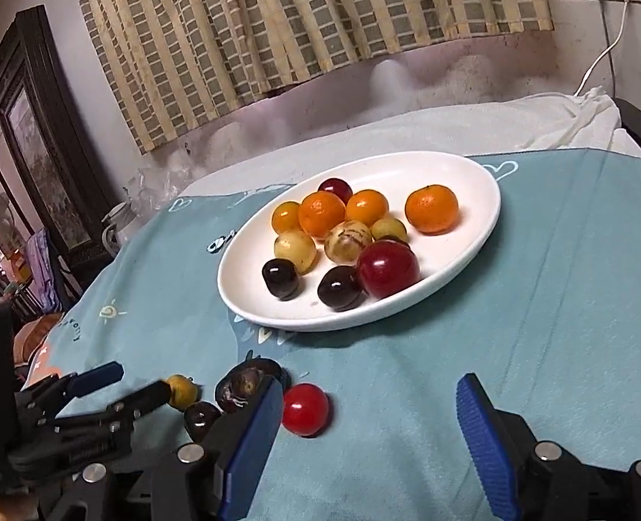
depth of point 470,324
204 millimeters
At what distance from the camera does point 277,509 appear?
158 millimeters
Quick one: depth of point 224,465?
71 millimeters
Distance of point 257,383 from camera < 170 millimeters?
no
